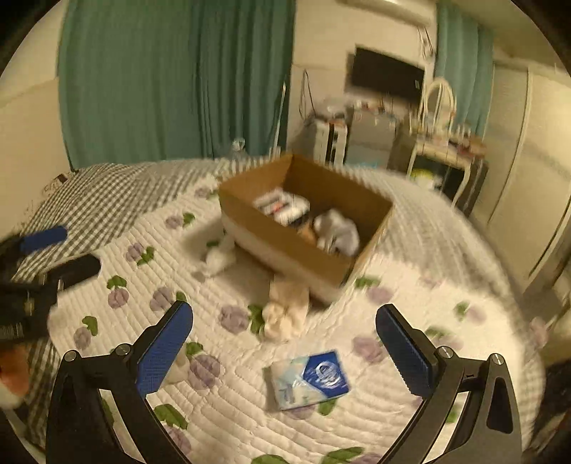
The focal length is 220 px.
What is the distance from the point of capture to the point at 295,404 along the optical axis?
16.8cm

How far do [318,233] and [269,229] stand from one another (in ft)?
0.499

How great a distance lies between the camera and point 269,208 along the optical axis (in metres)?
0.351

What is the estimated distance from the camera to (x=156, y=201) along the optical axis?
17.75 inches

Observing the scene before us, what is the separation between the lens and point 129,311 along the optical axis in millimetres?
266

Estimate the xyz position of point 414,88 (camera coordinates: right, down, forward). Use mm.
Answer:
(1236, -1452, 1473)

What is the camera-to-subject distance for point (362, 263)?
0.292 metres

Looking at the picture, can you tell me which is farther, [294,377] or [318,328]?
[318,328]

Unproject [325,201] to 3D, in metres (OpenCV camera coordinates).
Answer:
(0.077, -0.074, 0.416)

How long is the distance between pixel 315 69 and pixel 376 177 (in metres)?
1.669

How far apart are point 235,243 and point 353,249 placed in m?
0.192

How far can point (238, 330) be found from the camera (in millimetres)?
257

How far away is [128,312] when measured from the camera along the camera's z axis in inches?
10.40

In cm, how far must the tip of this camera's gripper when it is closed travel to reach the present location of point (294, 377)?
11.4

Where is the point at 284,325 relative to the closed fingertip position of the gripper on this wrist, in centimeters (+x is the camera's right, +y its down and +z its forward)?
(-0.3, 6.5, 11.8)

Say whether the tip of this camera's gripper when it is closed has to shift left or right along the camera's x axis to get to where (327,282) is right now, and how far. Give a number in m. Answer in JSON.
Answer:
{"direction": "right", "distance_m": 0.049}

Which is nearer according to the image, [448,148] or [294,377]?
[294,377]

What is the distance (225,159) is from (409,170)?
1739 millimetres

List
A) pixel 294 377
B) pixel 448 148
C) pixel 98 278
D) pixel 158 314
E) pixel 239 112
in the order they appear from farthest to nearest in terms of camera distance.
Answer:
1. pixel 239 112
2. pixel 448 148
3. pixel 98 278
4. pixel 158 314
5. pixel 294 377

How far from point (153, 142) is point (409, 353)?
5.661 ft

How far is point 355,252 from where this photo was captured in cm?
32.0

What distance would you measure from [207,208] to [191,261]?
0.137 m

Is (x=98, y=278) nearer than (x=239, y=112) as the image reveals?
Yes

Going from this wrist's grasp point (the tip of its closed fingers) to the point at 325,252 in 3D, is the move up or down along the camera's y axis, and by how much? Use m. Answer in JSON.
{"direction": "up", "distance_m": 0.022}

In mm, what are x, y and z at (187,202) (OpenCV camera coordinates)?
(-220, -83, 454)

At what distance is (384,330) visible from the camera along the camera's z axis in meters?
0.093

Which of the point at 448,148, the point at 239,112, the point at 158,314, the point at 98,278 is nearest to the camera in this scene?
the point at 158,314
